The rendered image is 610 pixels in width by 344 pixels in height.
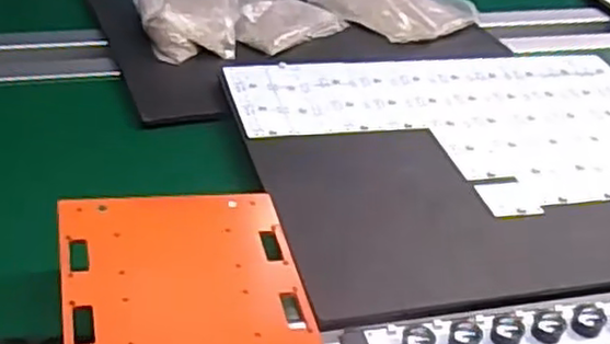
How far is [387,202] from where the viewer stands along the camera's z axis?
668 mm

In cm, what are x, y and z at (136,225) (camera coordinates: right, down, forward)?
(-12.1, 3.8, 52.3)

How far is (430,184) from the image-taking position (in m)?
0.69

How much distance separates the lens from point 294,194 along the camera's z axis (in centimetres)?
65.4

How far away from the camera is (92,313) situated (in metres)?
0.45

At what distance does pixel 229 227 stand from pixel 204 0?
1.443 feet

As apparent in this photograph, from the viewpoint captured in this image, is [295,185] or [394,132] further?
[394,132]

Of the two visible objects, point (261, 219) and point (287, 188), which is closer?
point (261, 219)

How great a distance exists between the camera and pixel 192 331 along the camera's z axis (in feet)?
1.51

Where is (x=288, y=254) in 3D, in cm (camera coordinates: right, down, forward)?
(-1.2, 5.9, 53.2)

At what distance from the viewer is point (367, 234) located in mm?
640

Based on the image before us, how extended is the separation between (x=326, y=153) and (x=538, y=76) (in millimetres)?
315

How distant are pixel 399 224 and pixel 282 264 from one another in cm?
16.4

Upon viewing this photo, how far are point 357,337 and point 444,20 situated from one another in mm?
549

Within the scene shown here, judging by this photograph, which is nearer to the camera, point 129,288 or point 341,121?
point 129,288

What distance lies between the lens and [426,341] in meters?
0.53

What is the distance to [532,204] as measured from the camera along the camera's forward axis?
0.68 meters

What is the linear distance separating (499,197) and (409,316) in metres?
0.16

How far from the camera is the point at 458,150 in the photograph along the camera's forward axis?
0.74 metres

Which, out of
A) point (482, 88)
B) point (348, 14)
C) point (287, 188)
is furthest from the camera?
point (348, 14)

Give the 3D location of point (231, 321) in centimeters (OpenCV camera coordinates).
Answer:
(-4.7, 9.6, 47.2)

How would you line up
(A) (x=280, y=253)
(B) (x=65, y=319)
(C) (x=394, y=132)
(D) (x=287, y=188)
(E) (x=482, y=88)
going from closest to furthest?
1. (B) (x=65, y=319)
2. (A) (x=280, y=253)
3. (D) (x=287, y=188)
4. (C) (x=394, y=132)
5. (E) (x=482, y=88)

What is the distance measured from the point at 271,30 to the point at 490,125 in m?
0.29
